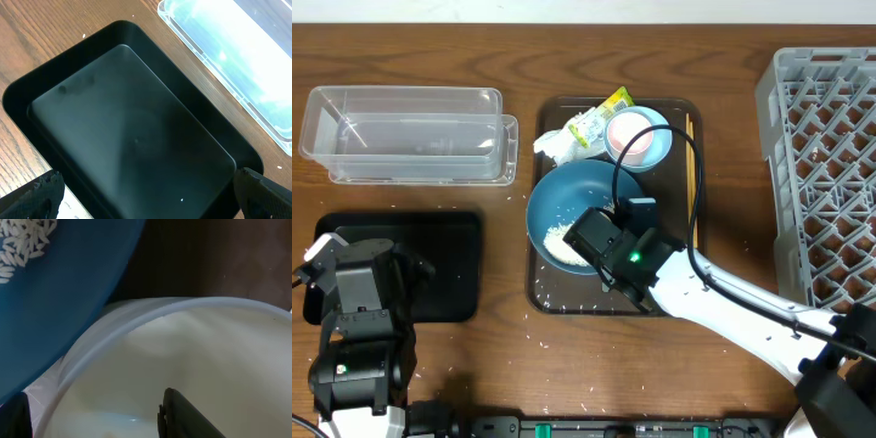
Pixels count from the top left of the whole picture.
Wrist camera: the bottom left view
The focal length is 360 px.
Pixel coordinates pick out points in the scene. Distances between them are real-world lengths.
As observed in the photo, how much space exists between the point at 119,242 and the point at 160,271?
2.09 inches

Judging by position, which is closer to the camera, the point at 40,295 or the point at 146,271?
the point at 40,295

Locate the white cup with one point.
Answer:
[246, 383]

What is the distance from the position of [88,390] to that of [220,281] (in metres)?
0.075

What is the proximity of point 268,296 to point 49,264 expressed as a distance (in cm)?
9.9

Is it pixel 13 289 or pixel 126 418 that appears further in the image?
pixel 126 418

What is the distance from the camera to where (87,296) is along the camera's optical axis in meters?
0.108

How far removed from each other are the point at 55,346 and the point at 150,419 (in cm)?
7.1

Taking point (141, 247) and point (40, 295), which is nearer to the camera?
point (40, 295)

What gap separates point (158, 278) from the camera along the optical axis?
6.14 inches

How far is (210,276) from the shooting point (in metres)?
0.161

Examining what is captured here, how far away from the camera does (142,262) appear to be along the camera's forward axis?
153 mm

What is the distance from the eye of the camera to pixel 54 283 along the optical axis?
125 mm

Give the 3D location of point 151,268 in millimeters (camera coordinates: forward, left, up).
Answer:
(154, -2, 26)

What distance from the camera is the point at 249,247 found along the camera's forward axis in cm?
16.3

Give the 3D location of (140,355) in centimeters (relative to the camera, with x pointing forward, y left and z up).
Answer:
(15.2, 0.3, -1.1)

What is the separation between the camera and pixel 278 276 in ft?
0.554

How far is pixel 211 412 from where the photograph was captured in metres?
0.144
